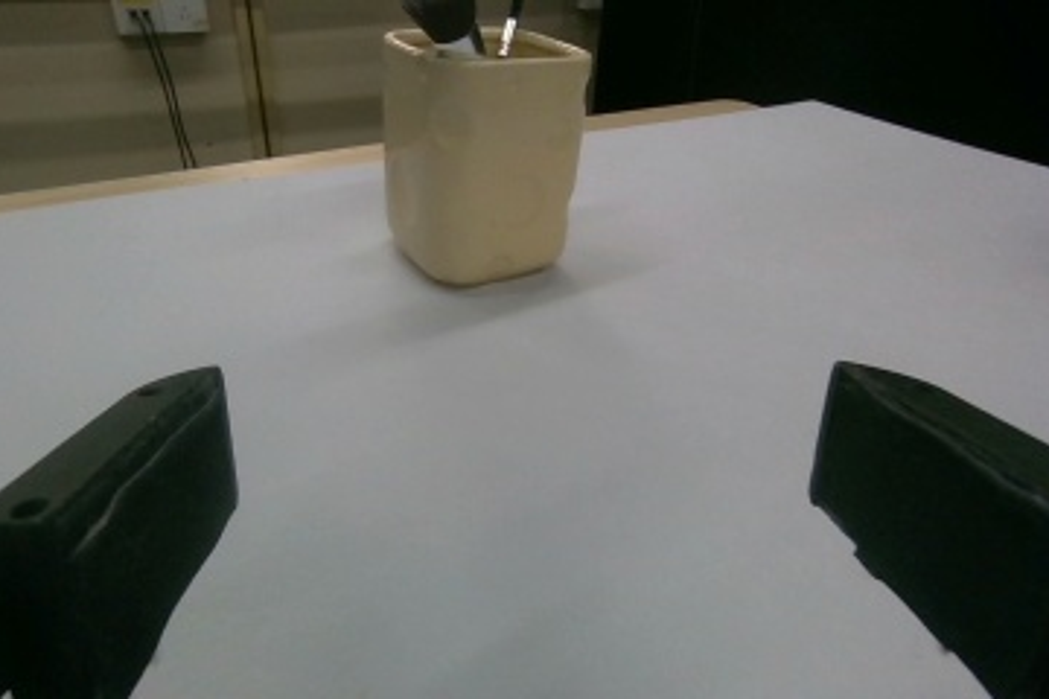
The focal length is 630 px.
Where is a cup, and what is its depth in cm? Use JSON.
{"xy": [485, 115], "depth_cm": 26.8}
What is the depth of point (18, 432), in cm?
23.1
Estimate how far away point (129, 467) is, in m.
0.069
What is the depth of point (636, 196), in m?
0.438
